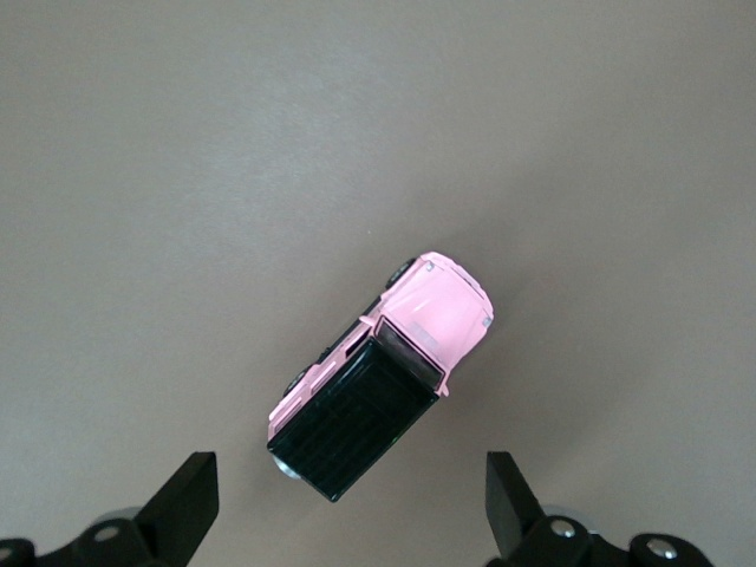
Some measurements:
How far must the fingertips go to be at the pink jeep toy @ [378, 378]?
0.044 m, roughly.
